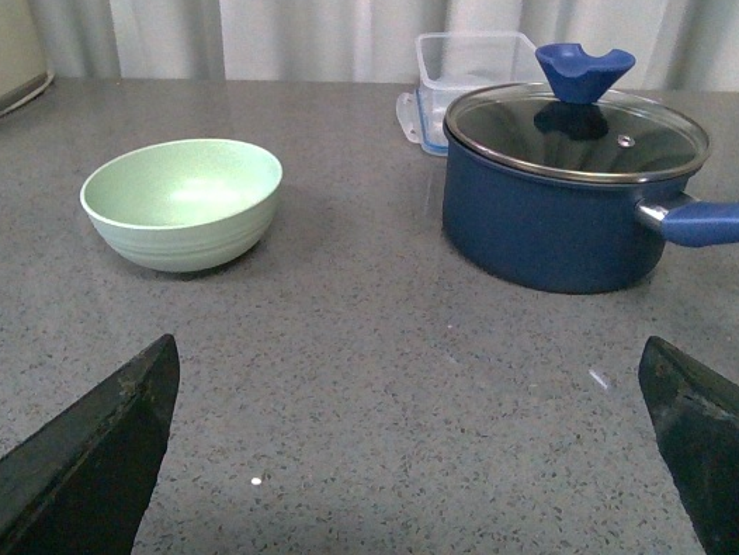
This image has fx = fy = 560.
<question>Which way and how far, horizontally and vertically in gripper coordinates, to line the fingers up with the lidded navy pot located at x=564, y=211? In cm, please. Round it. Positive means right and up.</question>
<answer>12, -9</answer>
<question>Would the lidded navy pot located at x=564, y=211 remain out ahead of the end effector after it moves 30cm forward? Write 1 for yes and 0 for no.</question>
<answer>0</answer>
